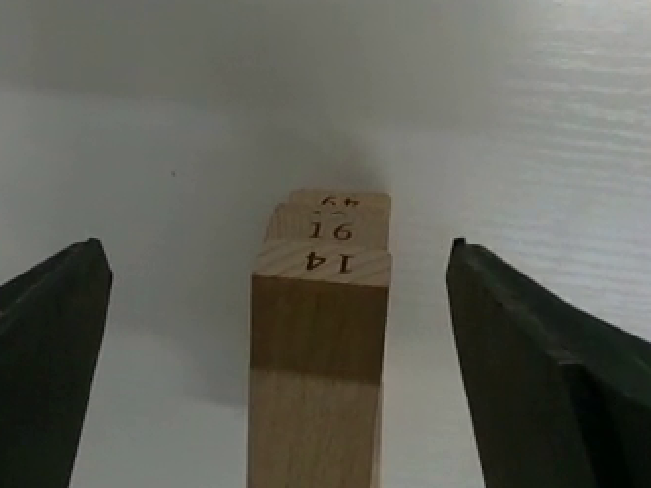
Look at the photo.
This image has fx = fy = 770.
Question: In 3D, how far are the fingertips from the tower? (Unit: centimetres) Roughly is fine. Number only.
Answer: 3

